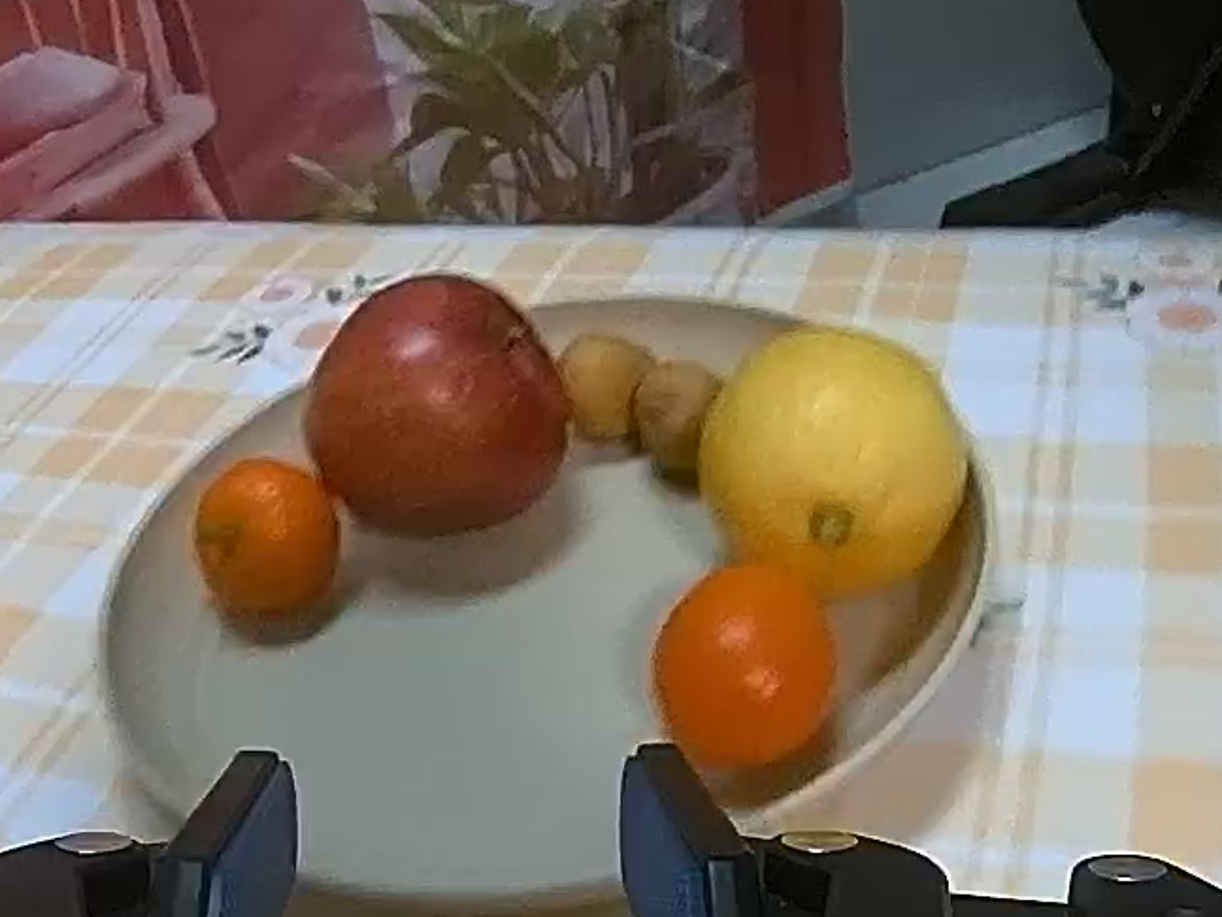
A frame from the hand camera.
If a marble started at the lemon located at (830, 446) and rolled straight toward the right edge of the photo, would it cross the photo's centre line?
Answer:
no
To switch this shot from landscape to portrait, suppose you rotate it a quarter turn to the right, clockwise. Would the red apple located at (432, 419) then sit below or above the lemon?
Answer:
above
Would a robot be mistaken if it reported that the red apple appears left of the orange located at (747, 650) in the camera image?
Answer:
no
